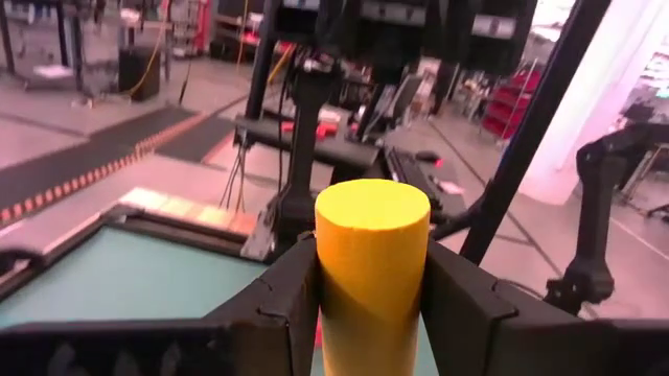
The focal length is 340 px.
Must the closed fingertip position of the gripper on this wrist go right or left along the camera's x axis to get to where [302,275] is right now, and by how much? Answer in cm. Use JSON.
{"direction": "left", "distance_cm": 1.8}

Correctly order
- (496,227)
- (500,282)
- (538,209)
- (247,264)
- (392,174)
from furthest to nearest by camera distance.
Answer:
1. (538,209)
2. (392,174)
3. (247,264)
4. (496,227)
5. (500,282)

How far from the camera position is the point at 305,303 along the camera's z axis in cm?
7.4

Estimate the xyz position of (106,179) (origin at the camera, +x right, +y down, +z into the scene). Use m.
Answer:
(-1.637, -0.085, 2.372)

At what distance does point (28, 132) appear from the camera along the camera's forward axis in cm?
269.0

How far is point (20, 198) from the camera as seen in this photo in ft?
6.488

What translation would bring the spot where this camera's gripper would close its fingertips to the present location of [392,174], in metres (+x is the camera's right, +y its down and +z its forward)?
(0.167, -0.071, 0.984)

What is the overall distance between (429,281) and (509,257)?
2951 mm

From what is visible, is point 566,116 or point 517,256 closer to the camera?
point 517,256

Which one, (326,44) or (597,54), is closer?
(326,44)

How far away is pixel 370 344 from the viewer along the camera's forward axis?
87mm

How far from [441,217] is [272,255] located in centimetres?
54.2

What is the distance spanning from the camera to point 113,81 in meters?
3.893

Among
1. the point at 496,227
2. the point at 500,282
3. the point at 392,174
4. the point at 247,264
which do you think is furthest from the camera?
the point at 392,174

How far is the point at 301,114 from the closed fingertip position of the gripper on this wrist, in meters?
0.529

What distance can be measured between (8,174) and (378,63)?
2.860m

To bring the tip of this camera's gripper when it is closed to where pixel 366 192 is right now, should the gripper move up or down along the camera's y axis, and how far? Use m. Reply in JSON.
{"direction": "up", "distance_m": 0.019}

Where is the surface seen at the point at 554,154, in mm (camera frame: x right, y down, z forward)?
(2396, -409, 3706)

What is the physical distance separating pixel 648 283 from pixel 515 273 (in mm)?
1269

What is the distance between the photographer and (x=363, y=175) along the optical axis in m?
1.093

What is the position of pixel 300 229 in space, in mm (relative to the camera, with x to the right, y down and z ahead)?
(-73, 75, 668)

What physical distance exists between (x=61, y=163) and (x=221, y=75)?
3599 mm

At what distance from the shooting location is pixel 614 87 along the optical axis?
325.4 centimetres

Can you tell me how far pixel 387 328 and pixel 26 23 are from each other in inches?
217.39

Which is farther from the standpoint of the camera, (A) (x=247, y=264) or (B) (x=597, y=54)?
(B) (x=597, y=54)

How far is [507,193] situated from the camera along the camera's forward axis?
23.08 inches

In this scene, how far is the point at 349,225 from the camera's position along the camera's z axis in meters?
0.077
